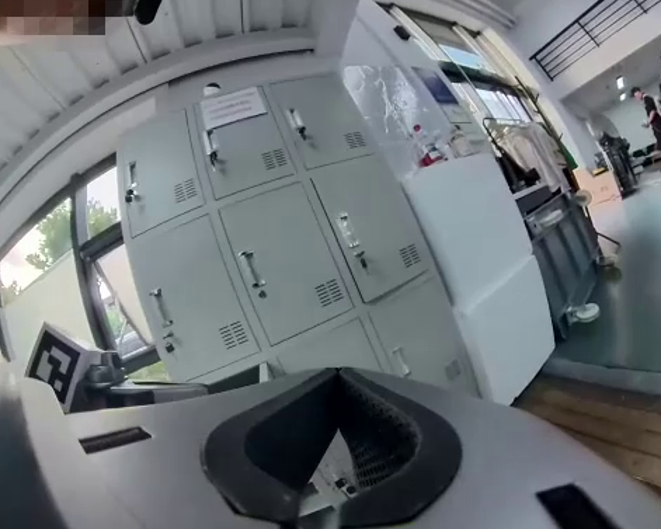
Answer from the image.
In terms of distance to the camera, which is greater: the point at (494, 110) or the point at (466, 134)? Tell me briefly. the point at (494, 110)
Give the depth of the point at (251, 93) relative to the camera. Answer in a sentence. Its depth is about 636 mm.
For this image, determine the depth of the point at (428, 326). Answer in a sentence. The camera is 648 mm from the point at (428, 326).
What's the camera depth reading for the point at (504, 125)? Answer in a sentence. It's 1539 mm away.
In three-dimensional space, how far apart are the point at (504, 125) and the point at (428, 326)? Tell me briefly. 2368 mm or so.
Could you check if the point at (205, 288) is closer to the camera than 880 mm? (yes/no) yes
